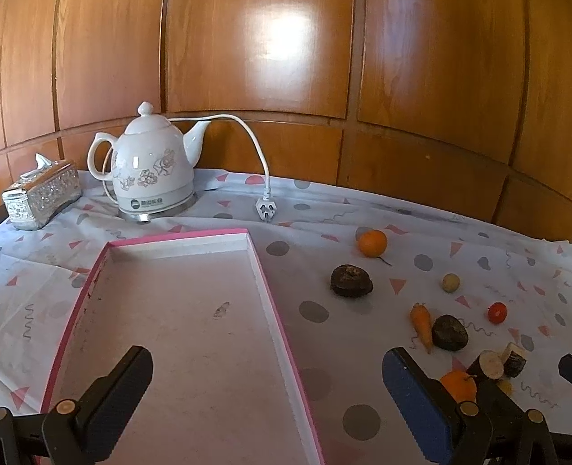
Operator: how far is the shiny tissue box seen at (42,196) from the pink tray seen at (209,357) in real life
Robot: 0.495 m
Operator: Roughly how much farther back than the pink tray seen at (209,357) is the shiny tissue box seen at (42,196)?
Robot: 0.185 m
Operator: Please identify which of the white kettle seen at (151,163) and the spot at (125,464) is nearest the camera.
Robot: the spot at (125,464)
Operator: Which one is more distant from the lens: the spot at (158,408) or the spot at (365,301)?
Robot: the spot at (365,301)
Operator: I'd like to know which is nearer the camera: the spot at (430,299) or the spot at (157,382).
Robot: the spot at (157,382)
Operator: Which lies at a shorter distance from the camera: the spot at (205,353) or the spot at (219,403)?
Robot: the spot at (219,403)
